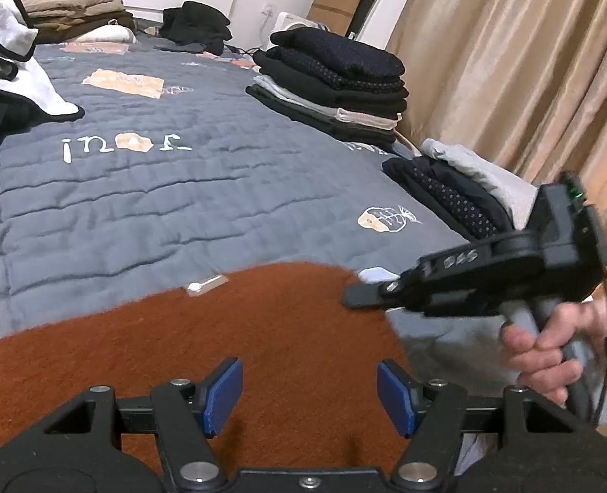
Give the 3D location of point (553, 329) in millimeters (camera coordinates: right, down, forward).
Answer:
(162, 51, 196)

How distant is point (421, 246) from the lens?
0.50 m

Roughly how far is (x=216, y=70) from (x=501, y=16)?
1.21m

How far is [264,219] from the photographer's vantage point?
421mm

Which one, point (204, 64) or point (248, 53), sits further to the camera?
point (248, 53)

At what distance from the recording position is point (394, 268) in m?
0.43

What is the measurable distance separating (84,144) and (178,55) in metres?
0.98

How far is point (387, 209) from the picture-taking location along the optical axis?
55.9 centimetres

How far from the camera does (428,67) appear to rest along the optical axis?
155.4 centimetres

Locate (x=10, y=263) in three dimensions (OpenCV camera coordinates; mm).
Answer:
(-234, 8, 230)

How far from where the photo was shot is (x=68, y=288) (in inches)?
9.41

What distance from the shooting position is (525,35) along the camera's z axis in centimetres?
118.0

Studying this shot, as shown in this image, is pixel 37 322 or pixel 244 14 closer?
pixel 37 322

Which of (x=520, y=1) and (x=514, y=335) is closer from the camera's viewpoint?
(x=514, y=335)

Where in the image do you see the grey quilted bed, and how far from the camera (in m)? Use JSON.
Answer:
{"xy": [150, 185], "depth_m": 0.398}

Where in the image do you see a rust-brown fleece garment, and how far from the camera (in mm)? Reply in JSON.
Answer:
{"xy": [199, 345], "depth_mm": 226}

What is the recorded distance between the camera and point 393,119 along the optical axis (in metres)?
0.91

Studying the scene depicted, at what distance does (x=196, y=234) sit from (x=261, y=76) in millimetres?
710

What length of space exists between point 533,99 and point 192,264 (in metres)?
1.47
